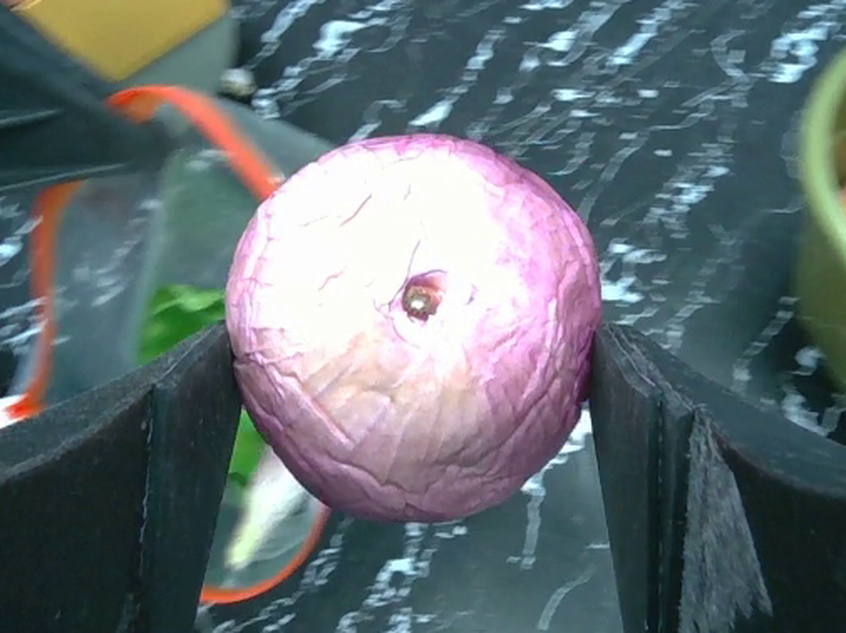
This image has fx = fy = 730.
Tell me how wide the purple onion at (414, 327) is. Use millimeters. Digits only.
67
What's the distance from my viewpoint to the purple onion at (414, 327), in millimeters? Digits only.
122
